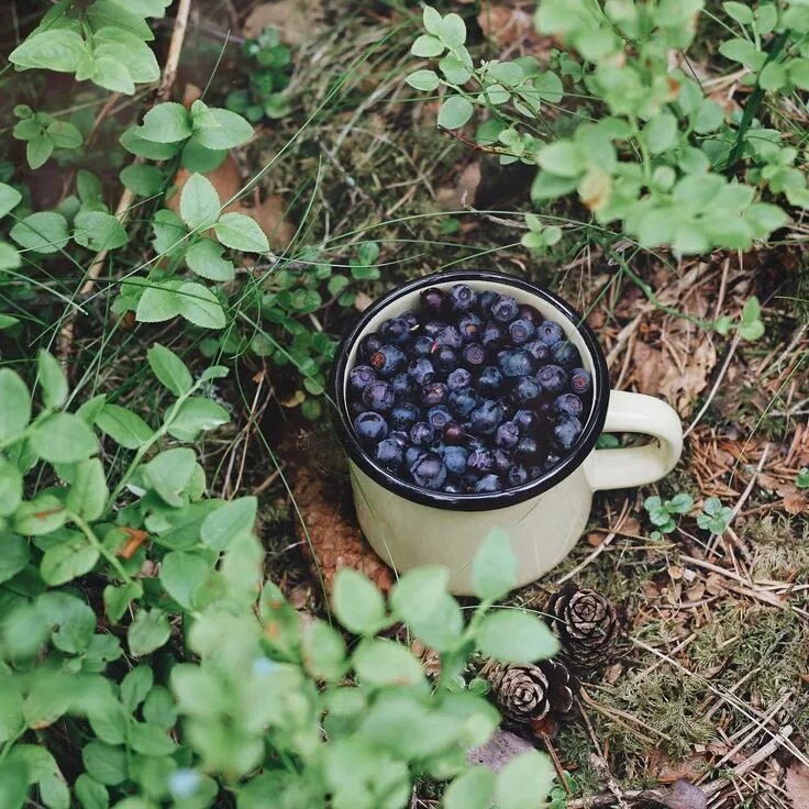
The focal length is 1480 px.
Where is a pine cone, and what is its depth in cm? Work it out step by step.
Location: (584, 628)
Edges: (568, 585), (599, 672)
Span in pixels = √((599 − 568)² + (672 − 585)²) = 92 px
Physical span ≈ 3.0 cm
Depth = focal length × physical span ÷ span in pixels = 1480 × 3.0 ÷ 92 = 48.3 cm
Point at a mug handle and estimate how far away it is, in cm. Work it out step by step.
Location: (636, 456)
Edges: (601, 490), (663, 401)
Span in pixels = √((663 − 601)² + (490 − 401)²) = 108 px
Physical span ≈ 3.5 cm
Depth = focal length × physical span ÷ span in pixels = 1480 × 3.5 ÷ 108 = 48.0 cm
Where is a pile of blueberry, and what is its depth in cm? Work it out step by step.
Location: (468, 391)
Edges: (350, 394), (591, 389)
Span in pixels = √((591 − 350)² + (394 − 389)²) = 241 px
Physical span ≈ 7.6 cm
Depth = focal length × physical span ÷ span in pixels = 1480 × 7.6 ÷ 241 = 46.7 cm
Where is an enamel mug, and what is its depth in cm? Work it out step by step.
Location: (517, 508)
Edges: (355, 498), (675, 416)
Span in pixels = √((675 − 355)² + (498 − 416)²) = 330 px
Physical span ≈ 10.5 cm
Depth = focal length × physical span ÷ span in pixels = 1480 × 10.5 ÷ 330 = 47.1 cm
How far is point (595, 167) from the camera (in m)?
0.370
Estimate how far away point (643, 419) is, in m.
0.466
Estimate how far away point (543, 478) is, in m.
0.440
